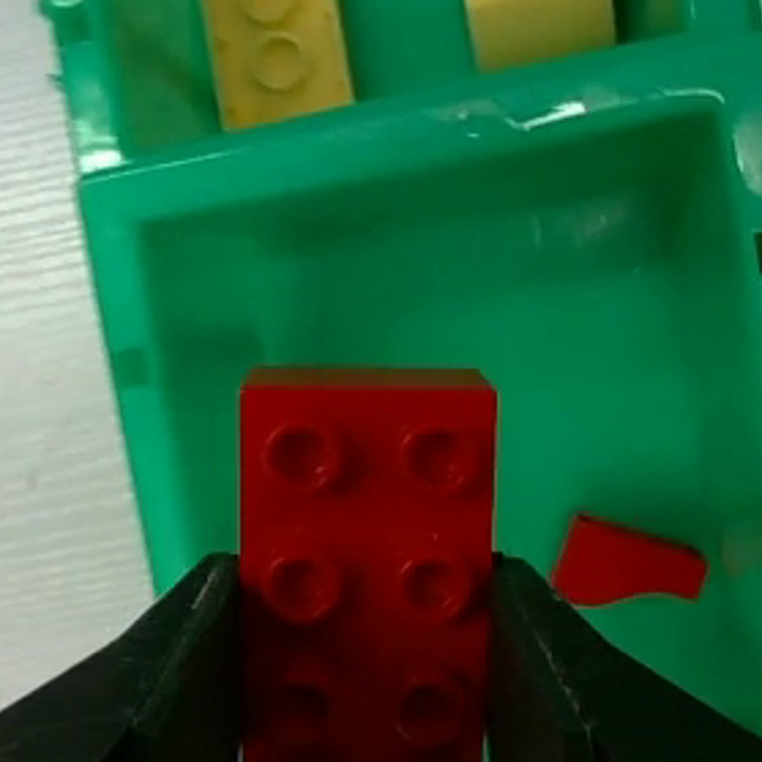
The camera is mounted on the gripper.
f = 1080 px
the small red lego near (610, 563) real-world length - 3.2 cm
required jaw opening for the small red lego near (610, 563) - 1.6 cm
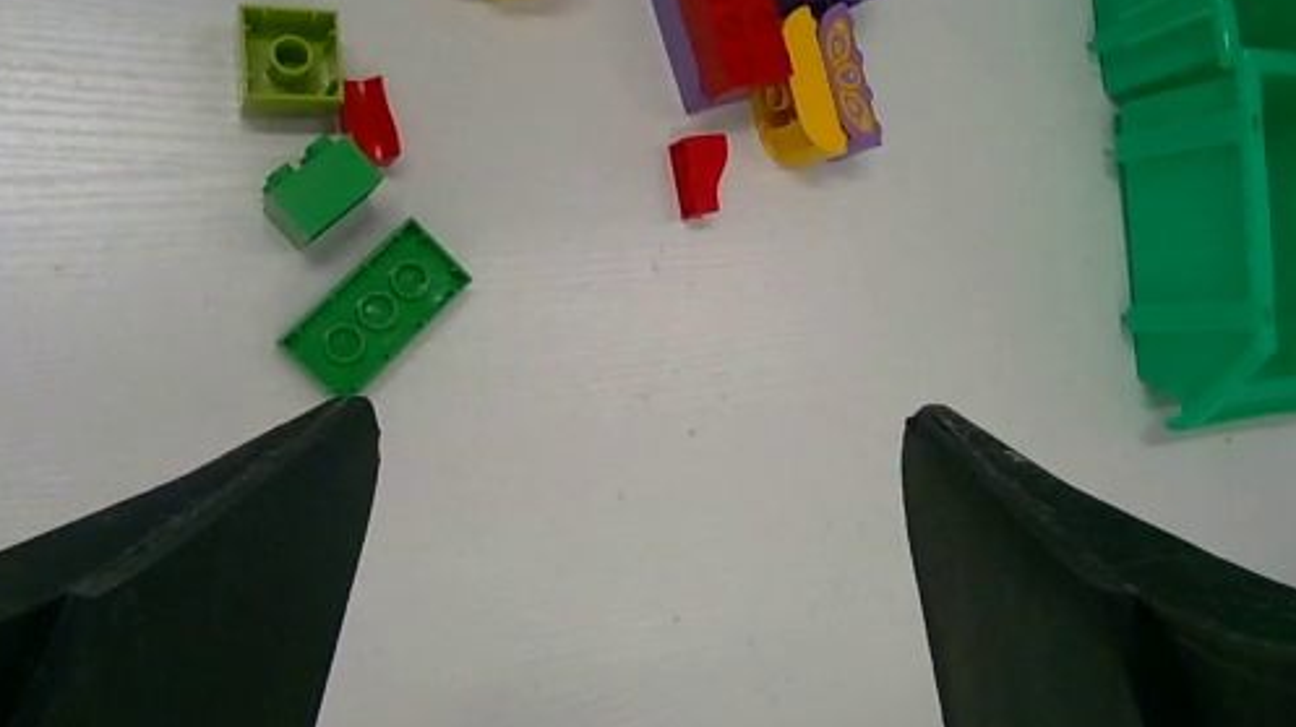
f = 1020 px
required jaw opening for the light green lego brick near (290, 45) - 3.2 cm
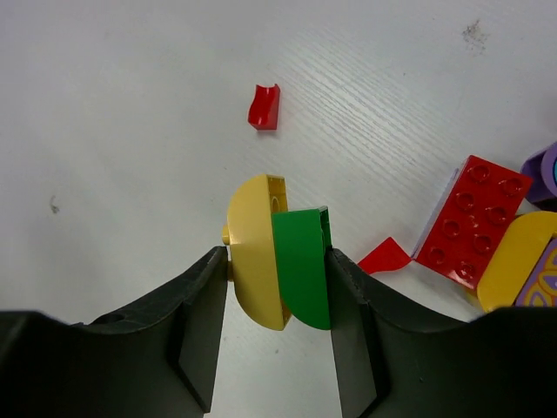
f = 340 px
required jaw opening for the small red curved lego near (264, 109) - 1.9 cm
